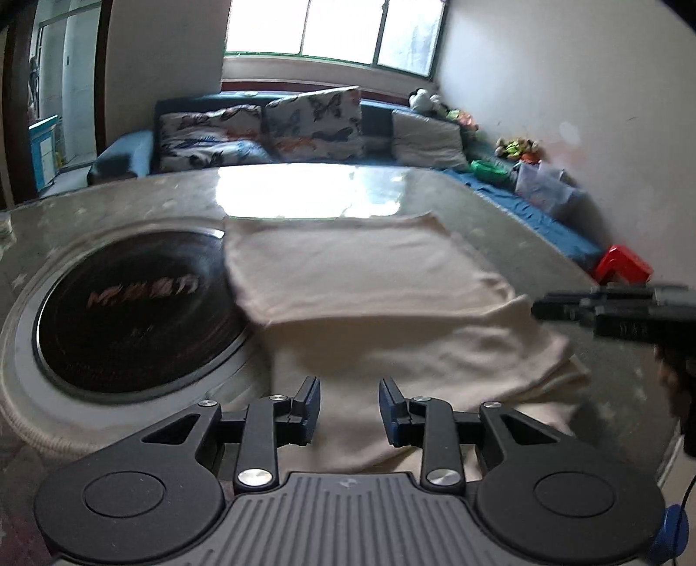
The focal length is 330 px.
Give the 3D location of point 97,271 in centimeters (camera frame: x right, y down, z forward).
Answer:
(-26.3, -3.8, 25.9)

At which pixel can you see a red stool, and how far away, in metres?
[622, 266], 1.201 metres

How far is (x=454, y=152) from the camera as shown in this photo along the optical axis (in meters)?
2.085

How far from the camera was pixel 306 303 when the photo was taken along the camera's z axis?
0.259 metres

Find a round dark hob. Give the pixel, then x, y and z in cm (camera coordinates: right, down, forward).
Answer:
(131, 314), at (-18.5, 0.5, 22.9)

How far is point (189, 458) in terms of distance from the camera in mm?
63

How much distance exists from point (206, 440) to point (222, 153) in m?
1.690

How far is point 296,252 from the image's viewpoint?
31.6 cm

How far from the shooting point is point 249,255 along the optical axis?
11.88 inches

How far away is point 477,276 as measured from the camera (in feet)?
1.085

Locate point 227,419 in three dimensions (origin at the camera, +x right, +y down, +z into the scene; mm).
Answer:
(-39, 35, 93)

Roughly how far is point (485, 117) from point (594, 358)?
2.691 m

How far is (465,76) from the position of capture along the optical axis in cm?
223.9

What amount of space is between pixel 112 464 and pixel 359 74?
305.0 cm

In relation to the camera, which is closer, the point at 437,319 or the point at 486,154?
the point at 437,319

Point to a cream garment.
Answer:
(370, 305)

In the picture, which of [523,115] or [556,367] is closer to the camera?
[556,367]

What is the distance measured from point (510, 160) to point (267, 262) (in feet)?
7.585

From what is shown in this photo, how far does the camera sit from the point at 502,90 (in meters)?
1.955

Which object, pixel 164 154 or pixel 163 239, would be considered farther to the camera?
pixel 164 154
